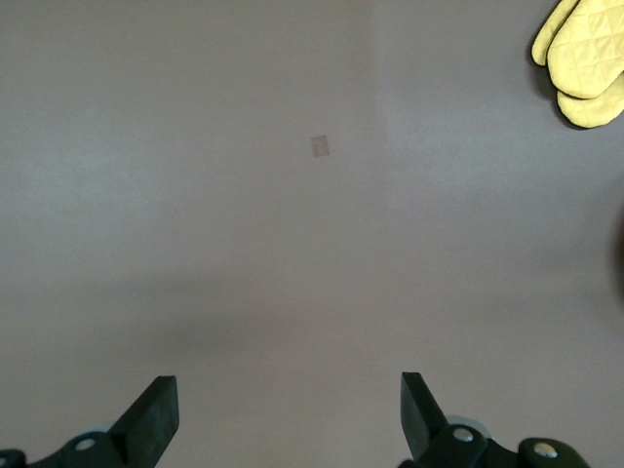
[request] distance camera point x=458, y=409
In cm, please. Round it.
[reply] Roughly 59cm
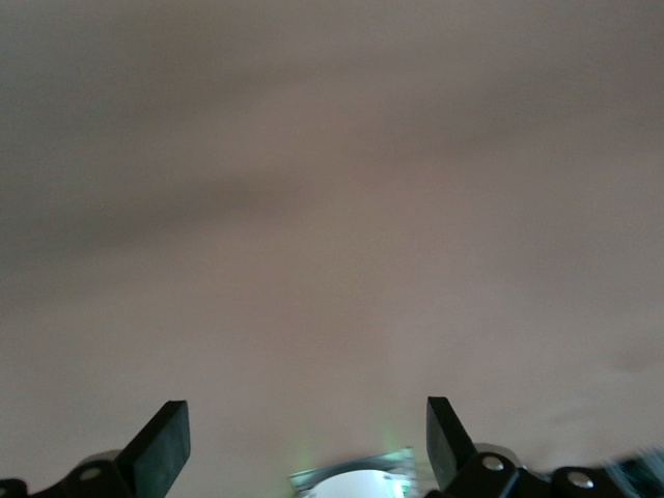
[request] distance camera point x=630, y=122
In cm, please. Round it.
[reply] Roughly 33cm
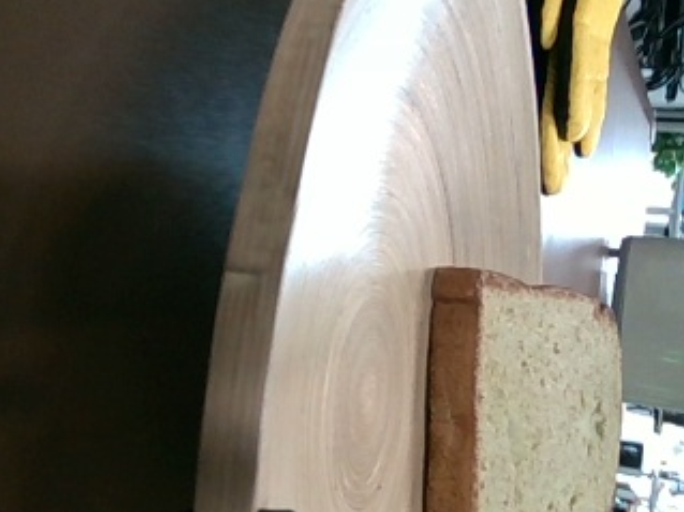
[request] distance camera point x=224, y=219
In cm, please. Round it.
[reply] Roughly 21cm
